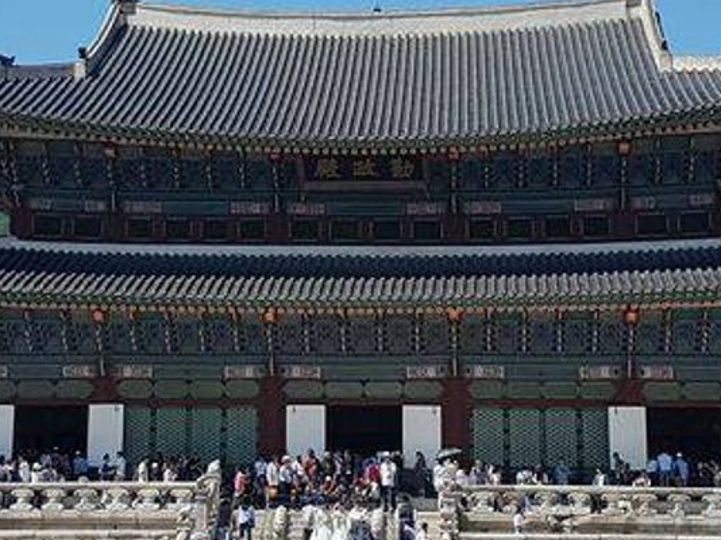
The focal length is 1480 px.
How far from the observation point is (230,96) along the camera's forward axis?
44851 mm

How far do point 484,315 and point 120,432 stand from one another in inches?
403

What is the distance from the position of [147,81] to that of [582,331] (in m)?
15.7

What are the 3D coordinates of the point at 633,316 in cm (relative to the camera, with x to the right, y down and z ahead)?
(713, 121, 3879)

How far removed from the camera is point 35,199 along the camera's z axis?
4218 centimetres

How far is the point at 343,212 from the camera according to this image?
4242 centimetres

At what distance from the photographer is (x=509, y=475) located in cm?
3894

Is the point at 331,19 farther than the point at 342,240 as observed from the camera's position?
Yes

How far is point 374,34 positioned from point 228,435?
53.4 ft

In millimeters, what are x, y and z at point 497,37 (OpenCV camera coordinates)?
(4533, -7714, 49097)

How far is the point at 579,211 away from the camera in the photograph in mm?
41696

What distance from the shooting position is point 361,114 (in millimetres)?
43407

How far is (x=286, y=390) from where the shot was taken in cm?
4000

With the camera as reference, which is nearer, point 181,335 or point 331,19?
point 181,335

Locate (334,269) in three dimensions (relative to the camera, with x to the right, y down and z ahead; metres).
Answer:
(-0.73, -0.02, 40.68)

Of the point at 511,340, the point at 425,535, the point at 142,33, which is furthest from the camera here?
the point at 142,33

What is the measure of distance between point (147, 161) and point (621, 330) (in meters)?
14.0

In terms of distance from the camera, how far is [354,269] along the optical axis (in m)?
40.6

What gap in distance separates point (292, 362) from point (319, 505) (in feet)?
21.1

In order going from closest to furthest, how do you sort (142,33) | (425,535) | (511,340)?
(425,535)
(511,340)
(142,33)

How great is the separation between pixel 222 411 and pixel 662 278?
12.2 metres

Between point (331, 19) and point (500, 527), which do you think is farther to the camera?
point (331, 19)

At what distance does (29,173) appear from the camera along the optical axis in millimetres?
42081
